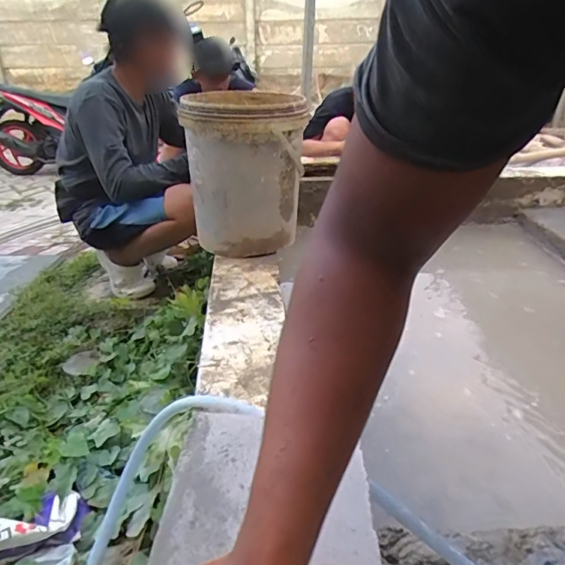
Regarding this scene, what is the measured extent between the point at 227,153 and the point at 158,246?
498 mm

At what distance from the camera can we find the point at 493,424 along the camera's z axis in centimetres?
96.8

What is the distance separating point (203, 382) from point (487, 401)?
65.5 centimetres

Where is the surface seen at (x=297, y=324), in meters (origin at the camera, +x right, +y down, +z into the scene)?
(0.010, 0.028, 0.307)

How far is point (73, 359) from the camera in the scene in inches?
50.89

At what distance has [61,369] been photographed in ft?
4.102

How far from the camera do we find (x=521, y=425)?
3.134 ft

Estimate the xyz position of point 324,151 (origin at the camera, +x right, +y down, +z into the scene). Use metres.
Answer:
(0.182, -0.567, 1.983)

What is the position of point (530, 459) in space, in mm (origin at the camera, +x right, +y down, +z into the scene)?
(484, 346, 899)

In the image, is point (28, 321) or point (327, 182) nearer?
point (28, 321)

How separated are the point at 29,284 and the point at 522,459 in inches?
65.90

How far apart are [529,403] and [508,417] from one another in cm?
8.7

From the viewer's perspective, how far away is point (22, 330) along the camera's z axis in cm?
141.2

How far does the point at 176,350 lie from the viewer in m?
1.098

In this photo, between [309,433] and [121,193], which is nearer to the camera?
[309,433]

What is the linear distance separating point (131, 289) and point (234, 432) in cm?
120.0

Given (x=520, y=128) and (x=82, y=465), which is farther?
(x=82, y=465)

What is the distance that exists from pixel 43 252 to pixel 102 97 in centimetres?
117.0

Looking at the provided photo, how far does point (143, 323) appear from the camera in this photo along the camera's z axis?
1.433 metres

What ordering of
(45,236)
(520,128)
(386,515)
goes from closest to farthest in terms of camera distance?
(520,128)
(386,515)
(45,236)

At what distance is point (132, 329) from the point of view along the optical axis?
4.676 ft

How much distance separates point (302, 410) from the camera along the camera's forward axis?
28.9 centimetres

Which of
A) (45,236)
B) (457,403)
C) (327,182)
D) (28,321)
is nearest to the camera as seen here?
(457,403)
